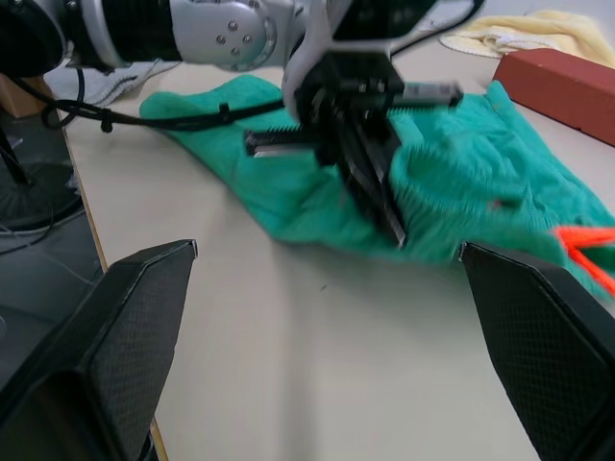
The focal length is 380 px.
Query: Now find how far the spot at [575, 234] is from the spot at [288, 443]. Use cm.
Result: In the real scene, the spot at [288, 443] and the spot at [575, 234] are separated by 19.6 centimetres, point to point.
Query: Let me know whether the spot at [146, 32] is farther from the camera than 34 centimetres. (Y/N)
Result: N
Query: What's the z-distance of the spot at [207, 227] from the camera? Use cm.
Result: The depth of the spot at [207, 227] is 26.3 centimetres.
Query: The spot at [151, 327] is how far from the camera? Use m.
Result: The camera is separated from the spot at [151, 327] by 0.072 metres.
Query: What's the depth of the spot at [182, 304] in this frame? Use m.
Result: The spot at [182, 304] appears at a camera distance of 0.091 metres.
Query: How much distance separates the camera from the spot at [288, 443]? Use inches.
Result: From the viewpoint of this photo, the spot at [288, 443] is 6.4 inches away.
